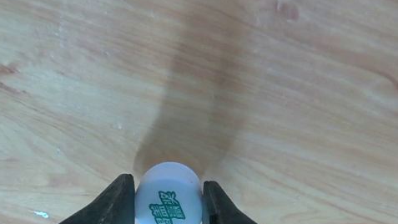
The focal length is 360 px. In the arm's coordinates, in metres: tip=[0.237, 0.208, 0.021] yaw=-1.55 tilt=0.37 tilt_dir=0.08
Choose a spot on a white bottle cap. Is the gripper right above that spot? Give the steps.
White bottle cap: pixel (170, 208)
Spot straight below the gripper: (169, 184)
Gap right in the image ≈ 0.001 m
Gap up in the image ≈ -0.002 m
Image right, in the arm's axes = (cos(yaw), sin(yaw)) = (cos(-1.55), sin(-1.55)) = (0.021, -1.000)
Image up, in the arm's axes = (-sin(yaw), cos(yaw)) = (1.000, 0.021)
Move = gap right × image right + gap up × image up = 0.001 × (0.021, -1.000) + (-0.002) × (1.000, 0.021) = (-0.002, -0.001) m
New position = tip + move = (0.237, 0.208) + (-0.002, -0.001) = (0.235, 0.207) m
Distance to move = √((-0.002)² + (-0.001)²) = 0.002 m
Lined up (within 0.02 m)? 0.002 < 0.02, so yes
